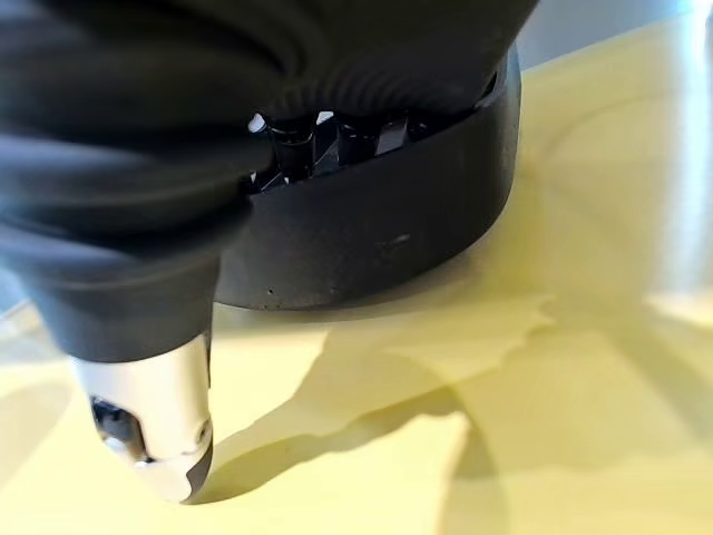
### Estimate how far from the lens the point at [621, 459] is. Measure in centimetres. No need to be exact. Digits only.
10

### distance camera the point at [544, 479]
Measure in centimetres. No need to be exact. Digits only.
10

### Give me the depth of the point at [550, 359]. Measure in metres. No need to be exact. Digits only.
0.12

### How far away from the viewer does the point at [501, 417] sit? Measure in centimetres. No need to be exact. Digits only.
11

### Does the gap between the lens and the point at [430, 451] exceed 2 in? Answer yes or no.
Yes

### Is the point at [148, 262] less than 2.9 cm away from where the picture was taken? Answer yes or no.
No

